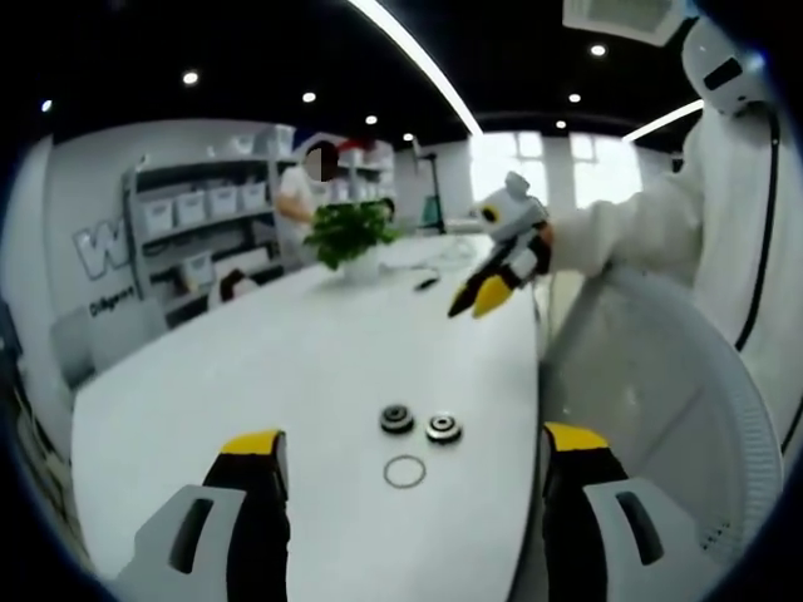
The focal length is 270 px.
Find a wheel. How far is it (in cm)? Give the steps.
Pixel: (398, 420)
Edge pixels: (380, 418), (413, 418)
Size in pixels = 413 − 380 = 33 px
Real size ≈ 4.0 cm
Distance from the camera = focal length × real size ÷ size in pixels = 270 × 4.0 ÷ 33 = 32.7 cm
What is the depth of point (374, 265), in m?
0.99
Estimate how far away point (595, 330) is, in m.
0.30
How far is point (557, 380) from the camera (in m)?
0.35
